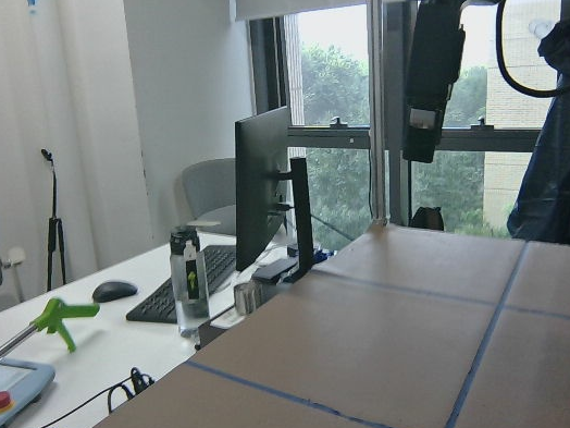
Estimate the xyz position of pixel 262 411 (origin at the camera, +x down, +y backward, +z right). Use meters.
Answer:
(0.259, -0.675, -0.029)

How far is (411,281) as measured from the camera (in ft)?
3.44

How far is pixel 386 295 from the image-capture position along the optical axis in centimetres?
99.2

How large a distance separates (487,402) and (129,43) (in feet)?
6.86

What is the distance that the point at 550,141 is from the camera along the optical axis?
2125 millimetres

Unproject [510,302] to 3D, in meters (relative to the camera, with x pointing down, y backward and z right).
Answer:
(0.163, -0.926, 0.417)

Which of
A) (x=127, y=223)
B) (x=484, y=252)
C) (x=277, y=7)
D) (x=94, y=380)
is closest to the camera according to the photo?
(x=94, y=380)

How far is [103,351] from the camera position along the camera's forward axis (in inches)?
41.85

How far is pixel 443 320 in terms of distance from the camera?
879 millimetres

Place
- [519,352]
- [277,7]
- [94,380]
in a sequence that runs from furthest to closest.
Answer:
[277,7]
[94,380]
[519,352]

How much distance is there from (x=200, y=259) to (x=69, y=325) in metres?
0.38

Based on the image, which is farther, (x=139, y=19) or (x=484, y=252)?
(x=139, y=19)

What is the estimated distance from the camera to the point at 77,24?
91.31 inches

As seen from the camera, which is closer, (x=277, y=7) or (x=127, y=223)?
(x=127, y=223)

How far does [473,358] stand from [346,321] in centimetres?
22.6

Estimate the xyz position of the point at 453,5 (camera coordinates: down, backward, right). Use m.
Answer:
(-0.170, -0.404, 0.137)

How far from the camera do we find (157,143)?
2.42m

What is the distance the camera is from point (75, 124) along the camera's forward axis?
246.2 cm

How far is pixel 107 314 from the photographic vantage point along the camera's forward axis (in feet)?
4.04

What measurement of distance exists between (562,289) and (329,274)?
1.526 feet

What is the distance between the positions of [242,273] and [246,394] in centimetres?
66.9

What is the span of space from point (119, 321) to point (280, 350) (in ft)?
1.73

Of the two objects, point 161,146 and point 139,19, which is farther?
point 161,146
